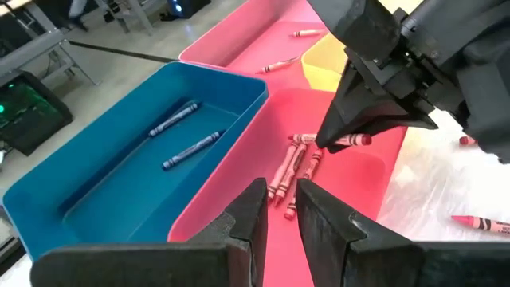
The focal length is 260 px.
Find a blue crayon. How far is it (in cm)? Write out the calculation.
Position in the image: (204, 140)
Endpoints: (163, 167), (224, 131)
Apparent size = sqrt((224 - 163)**2 + (167 - 131)**2) = 71 px
True size ~ 8.7 cm
Depth = focal length * true size / apparent size = 260 * 8.7 / 71 = 31.9 cm
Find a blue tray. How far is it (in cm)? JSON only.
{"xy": [98, 195], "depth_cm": 31.7}
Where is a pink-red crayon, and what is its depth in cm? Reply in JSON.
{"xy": [495, 226], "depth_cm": 19.3}
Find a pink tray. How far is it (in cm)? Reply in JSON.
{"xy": [353, 174], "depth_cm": 25.9}
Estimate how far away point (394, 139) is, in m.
0.237
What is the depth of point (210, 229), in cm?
6.5
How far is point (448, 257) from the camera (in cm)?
3.5
